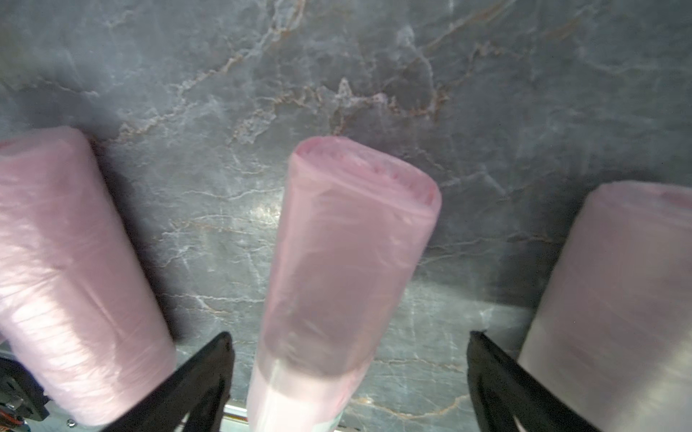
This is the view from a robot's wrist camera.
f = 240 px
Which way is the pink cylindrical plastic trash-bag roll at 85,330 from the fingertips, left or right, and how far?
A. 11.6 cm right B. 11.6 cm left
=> B
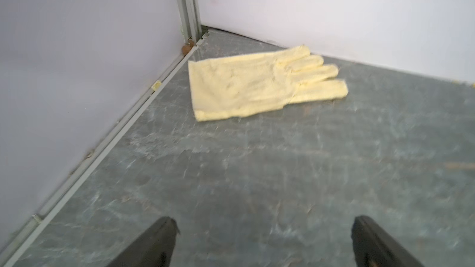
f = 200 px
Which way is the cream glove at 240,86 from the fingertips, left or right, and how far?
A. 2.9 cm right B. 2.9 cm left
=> B
